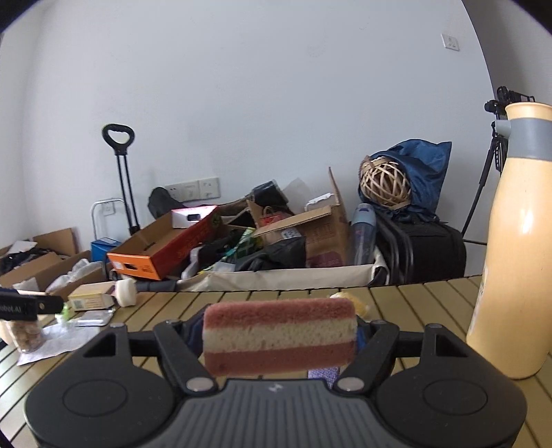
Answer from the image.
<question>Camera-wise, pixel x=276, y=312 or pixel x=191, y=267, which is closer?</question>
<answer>Pixel x=276, y=312, by the look of it.</answer>
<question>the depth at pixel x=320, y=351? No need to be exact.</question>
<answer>Somewhere near 4 inches.</answer>
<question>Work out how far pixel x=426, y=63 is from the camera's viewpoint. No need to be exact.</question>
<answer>31 inches.</answer>
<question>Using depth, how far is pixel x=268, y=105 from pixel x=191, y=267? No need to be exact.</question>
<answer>Somewhere around 28 inches.</answer>
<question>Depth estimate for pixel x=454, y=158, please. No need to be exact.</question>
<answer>Depth: 35 inches.</answer>
